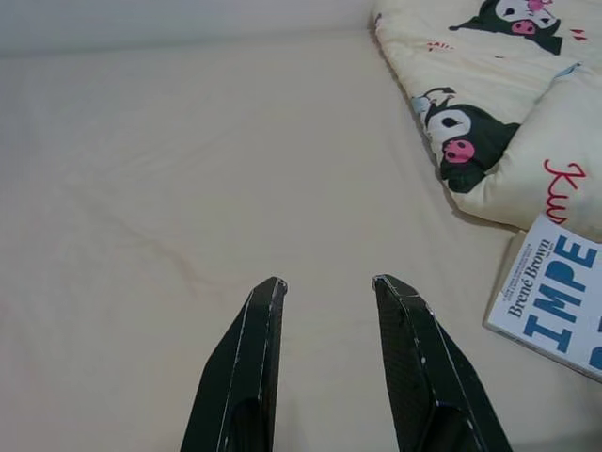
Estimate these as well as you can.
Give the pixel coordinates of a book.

<555, 291>

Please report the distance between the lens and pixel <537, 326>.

I'd estimate 41.4 cm.

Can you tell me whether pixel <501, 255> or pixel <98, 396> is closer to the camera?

Pixel <98, 396>, I think.

